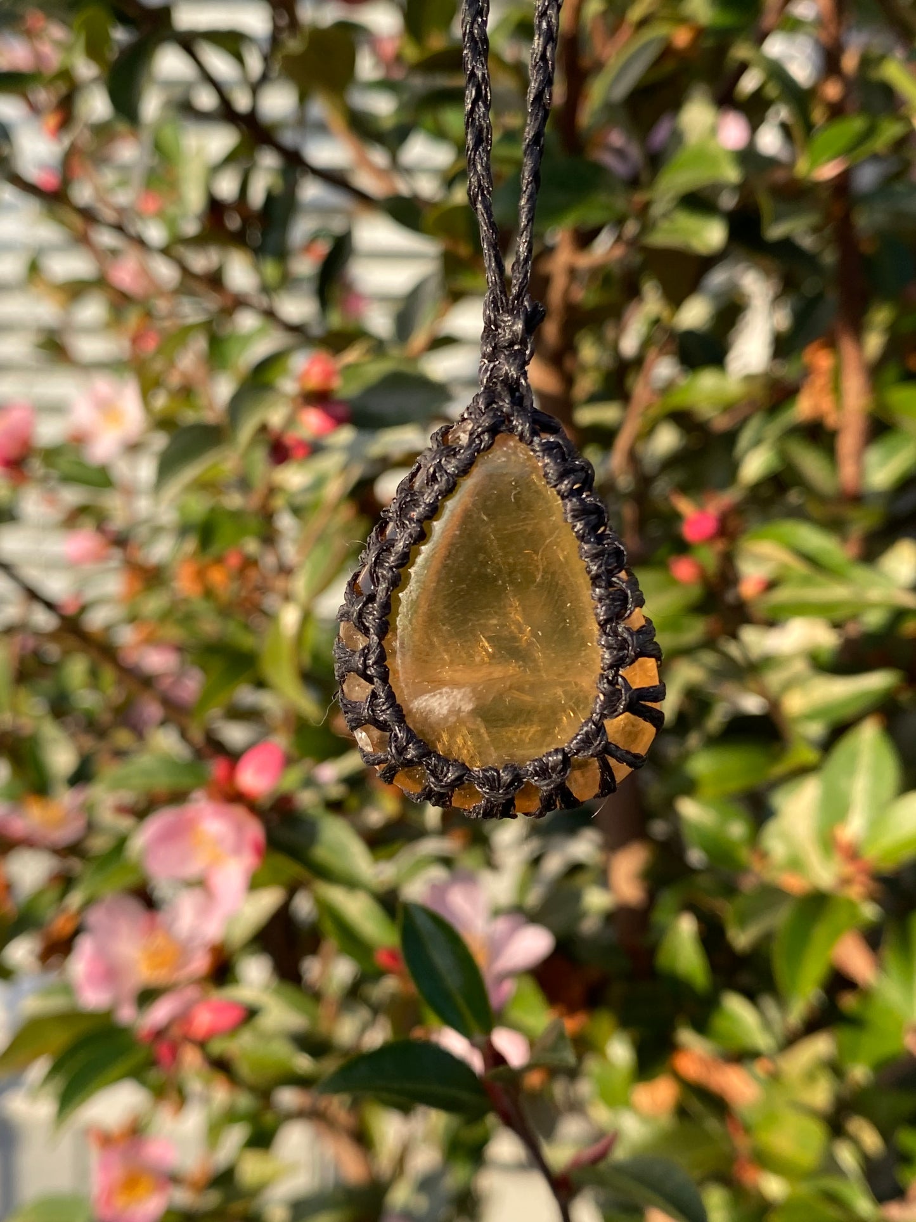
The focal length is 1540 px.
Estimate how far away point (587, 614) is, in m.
0.140
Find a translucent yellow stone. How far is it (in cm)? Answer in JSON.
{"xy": [495, 619], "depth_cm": 14.2}
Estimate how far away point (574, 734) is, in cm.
14.0
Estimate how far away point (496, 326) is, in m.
0.143
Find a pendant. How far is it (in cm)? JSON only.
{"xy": [499, 628], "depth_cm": 14.2}
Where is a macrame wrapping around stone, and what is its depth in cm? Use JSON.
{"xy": [606, 597], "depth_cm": 13.9}
